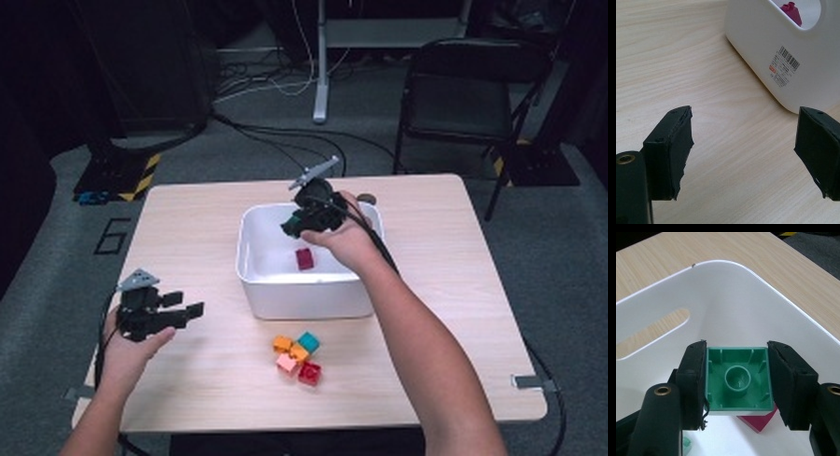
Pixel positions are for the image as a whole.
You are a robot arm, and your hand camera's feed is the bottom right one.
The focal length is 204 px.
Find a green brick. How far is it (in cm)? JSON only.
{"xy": [736, 379], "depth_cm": 10.2}
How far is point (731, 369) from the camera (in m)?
0.096
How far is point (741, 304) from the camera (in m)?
0.191
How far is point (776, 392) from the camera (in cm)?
8.9
